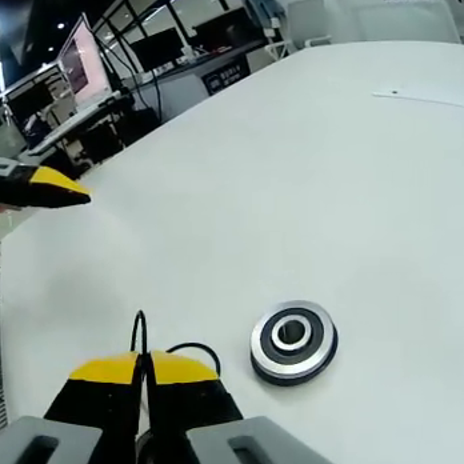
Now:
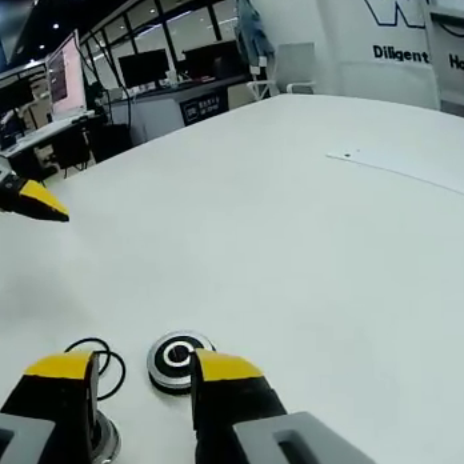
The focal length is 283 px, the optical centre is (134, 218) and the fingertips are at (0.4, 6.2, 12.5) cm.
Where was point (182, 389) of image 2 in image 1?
[297, 376]
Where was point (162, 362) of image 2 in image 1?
[269, 344]
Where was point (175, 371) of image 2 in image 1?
[287, 355]
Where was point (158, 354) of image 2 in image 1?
[263, 334]
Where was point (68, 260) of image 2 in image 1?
[111, 250]
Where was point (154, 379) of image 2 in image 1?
[259, 367]
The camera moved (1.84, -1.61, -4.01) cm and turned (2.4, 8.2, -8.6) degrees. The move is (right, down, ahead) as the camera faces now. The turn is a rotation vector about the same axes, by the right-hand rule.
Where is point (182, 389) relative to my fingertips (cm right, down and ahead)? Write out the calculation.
Same point in image 1: (297, 376)
Lens distortion: too large to triangulate
Depth by eye: about 14.4 cm
Right of the camera: about 2.8 cm
Down from the camera: about 10.2 cm
From the fingertips = (right, down, depth) - fingertips = (2.8, 10.2, 14.4) - (0.4, 6.2, 12.5) = (2.4, 4.0, 1.9) cm
Would the fingertips close on that exact spot? no
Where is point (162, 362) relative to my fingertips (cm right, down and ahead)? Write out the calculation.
Same point in image 1: (269, 344)
Lens distortion: too large to triangulate
Depth by eye: about 15.6 cm
Right of the camera: about 1.7 cm
Down from the camera: about 8.7 cm
From the fingertips = (right, down, depth) - fingertips = (1.7, 8.7, 15.6) - (0.4, 6.2, 12.5) = (1.3, 2.5, 3.1) cm
Would the fingertips close on that exact spot? no
